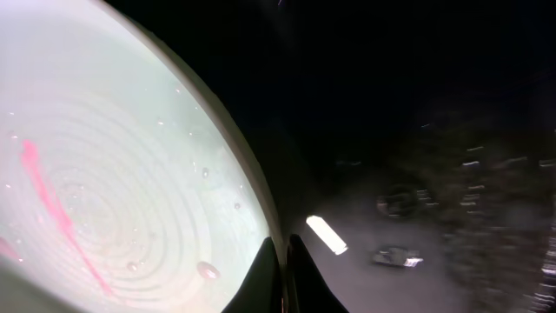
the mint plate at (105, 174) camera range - 4.8in
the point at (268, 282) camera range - 2.5in
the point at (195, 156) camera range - 4.2in
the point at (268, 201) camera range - 4.2in
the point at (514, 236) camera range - 3.6in
